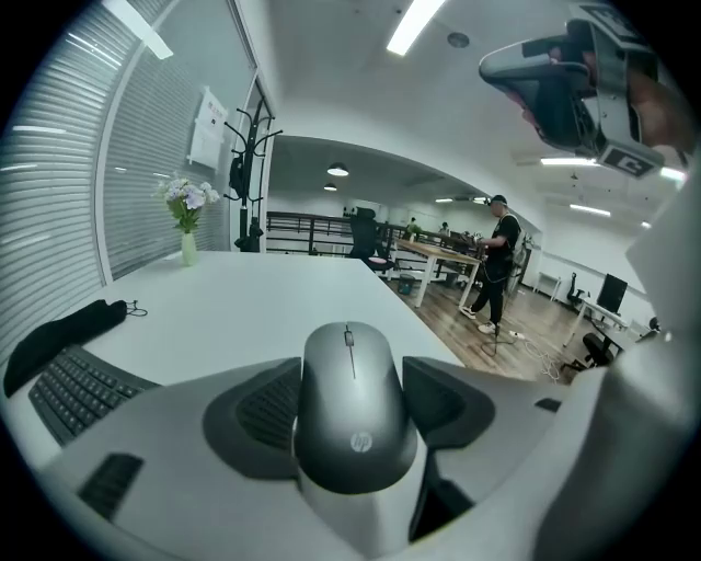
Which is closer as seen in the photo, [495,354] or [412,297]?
[495,354]

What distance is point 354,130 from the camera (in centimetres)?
197.8

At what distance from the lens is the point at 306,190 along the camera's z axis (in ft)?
17.619

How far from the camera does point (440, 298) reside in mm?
2468

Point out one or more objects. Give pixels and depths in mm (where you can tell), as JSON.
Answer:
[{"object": "grey mouse", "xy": [351, 401], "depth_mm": 69}, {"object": "black keyboard", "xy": [78, 389]}]

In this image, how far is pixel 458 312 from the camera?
2068 mm

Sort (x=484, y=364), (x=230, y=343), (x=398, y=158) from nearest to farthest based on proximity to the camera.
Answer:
1. (x=230, y=343)
2. (x=484, y=364)
3. (x=398, y=158)

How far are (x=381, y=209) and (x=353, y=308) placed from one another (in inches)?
219.55

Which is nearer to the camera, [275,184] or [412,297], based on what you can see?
[412,297]

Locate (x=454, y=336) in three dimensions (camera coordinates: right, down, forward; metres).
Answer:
(1.112, 0.625, 1.551)

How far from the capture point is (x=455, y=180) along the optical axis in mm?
2631

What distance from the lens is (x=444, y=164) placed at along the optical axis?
7.804ft

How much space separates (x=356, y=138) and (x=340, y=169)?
1532 mm

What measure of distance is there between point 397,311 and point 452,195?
6715mm

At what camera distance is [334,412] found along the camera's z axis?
6.6 centimetres

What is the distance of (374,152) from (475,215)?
209.90 inches

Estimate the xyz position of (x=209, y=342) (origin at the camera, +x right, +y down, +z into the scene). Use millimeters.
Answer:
(-230, 104, 211)

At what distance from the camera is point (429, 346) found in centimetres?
28.6
